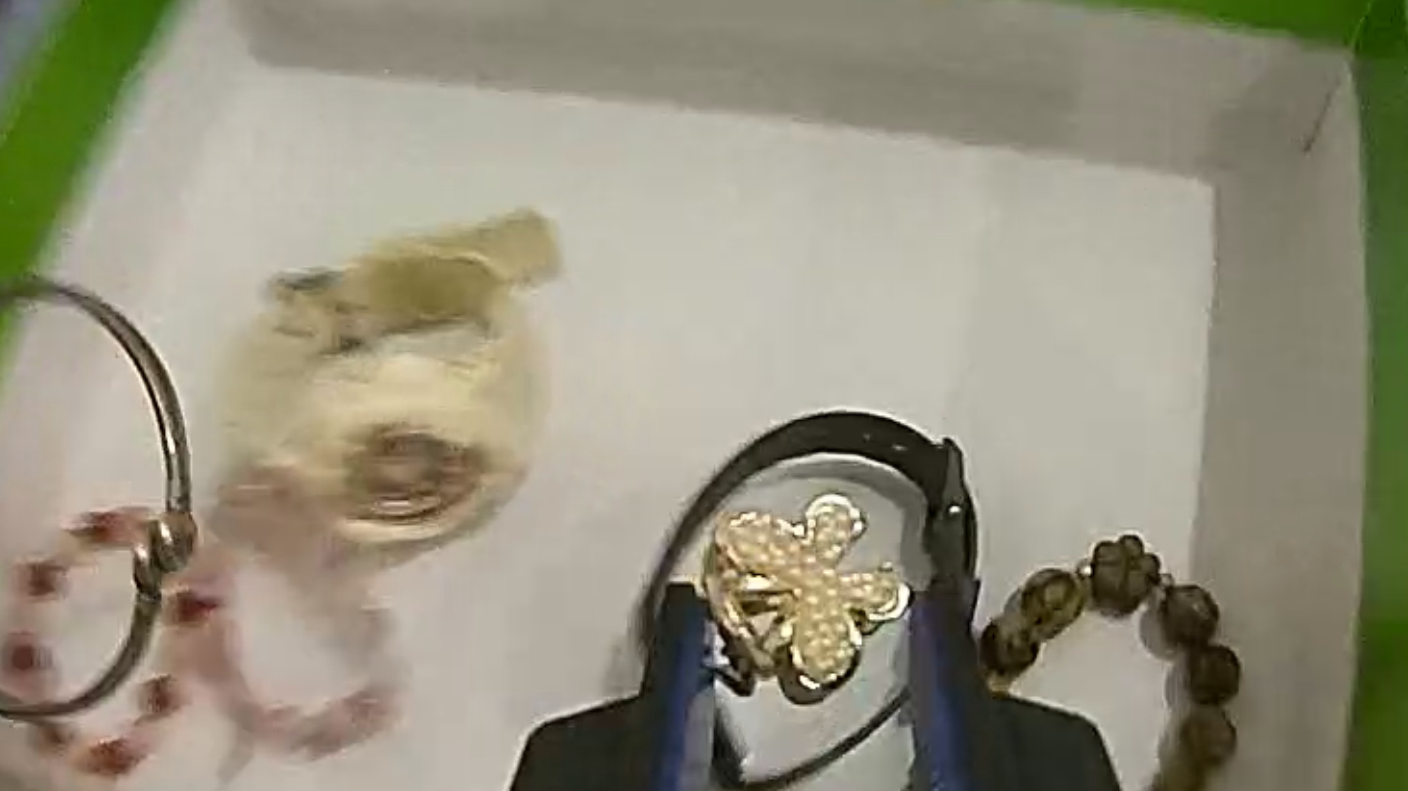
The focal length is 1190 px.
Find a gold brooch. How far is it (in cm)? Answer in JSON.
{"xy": [791, 614], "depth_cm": 20.4}
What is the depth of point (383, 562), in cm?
22.8
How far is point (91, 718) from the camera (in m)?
0.21
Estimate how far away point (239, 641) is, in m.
0.22
